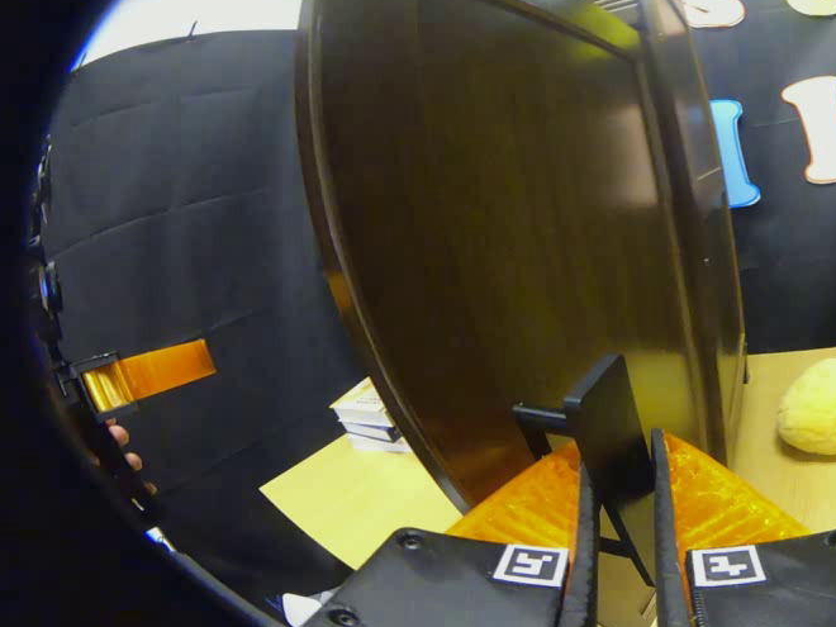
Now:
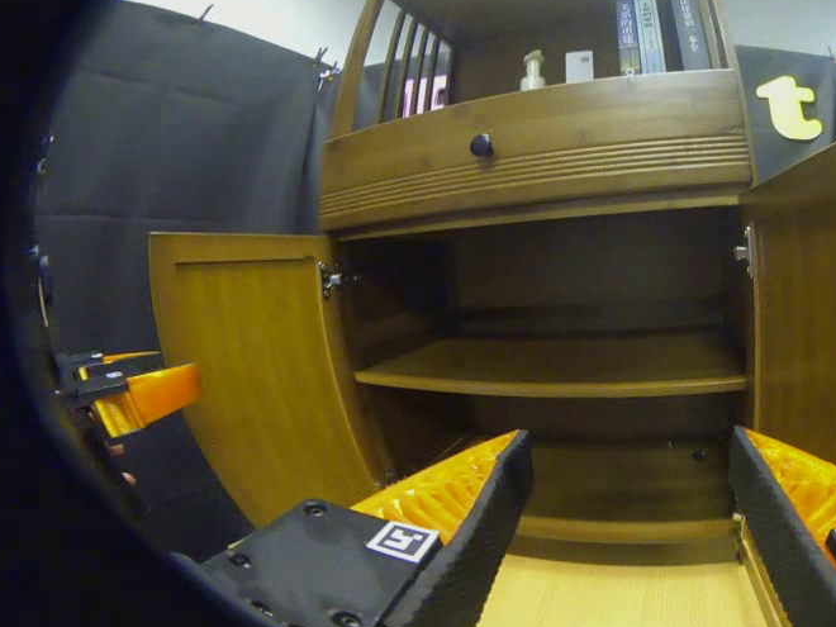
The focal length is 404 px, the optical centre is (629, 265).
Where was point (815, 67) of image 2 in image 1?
out of view
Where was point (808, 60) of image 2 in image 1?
out of view
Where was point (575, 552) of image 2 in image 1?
hidden
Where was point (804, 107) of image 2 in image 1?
out of view
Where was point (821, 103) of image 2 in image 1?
out of view
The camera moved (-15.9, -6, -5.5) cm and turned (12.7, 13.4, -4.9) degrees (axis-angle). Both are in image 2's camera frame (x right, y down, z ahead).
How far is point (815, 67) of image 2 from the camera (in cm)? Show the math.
In image 1: out of view, so can't triangulate
Depth by eye ≈ 105.5 cm
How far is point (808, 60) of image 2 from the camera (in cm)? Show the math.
In image 1: out of view, so can't triangulate
Depth by eye ≈ 105.7 cm
